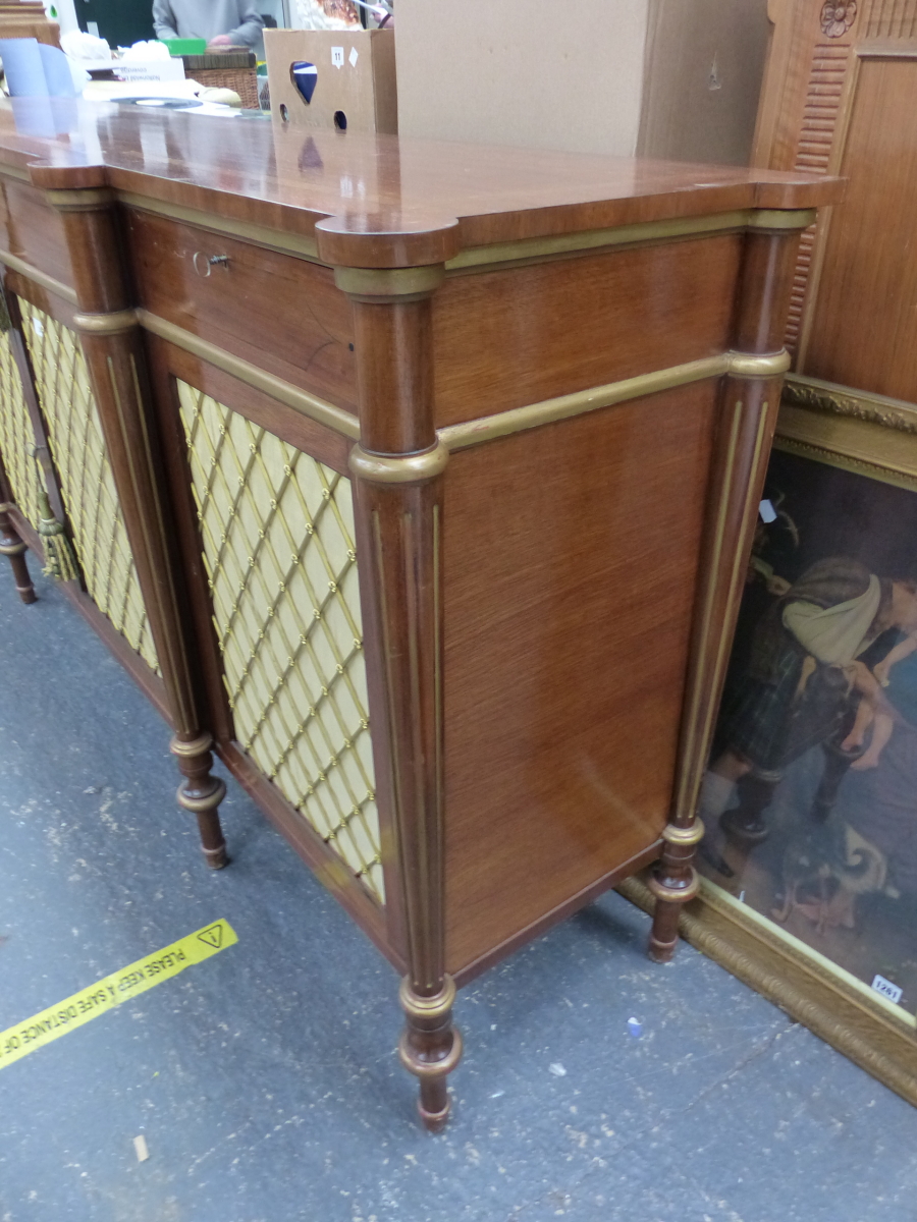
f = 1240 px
> Between the brass lattice panel located at (288, 619) and the wooden cabinet side panel located at (567, 652), what's the distance, in m? Leave out the unit.
0.32
> What is the direct line distance between the spot at (478, 274) and the spot at (547, 444), in m? Leave out the unit.
0.19
> Need depth of the wooden cabinet side panel located at (567, 652) from the camera. Give it in m. Leave out the unit.
1.31
> please estimate depth for the brass lattice panel located at (288, 619)
Give it in m. Leave out the unit.
1.39
> Depth of the spot at (478, 274) from the viewer, in m? Leave out the unit.
1.05
> What's the depth to the spot at (150, 411), in m? Leave out the unit.
1.49
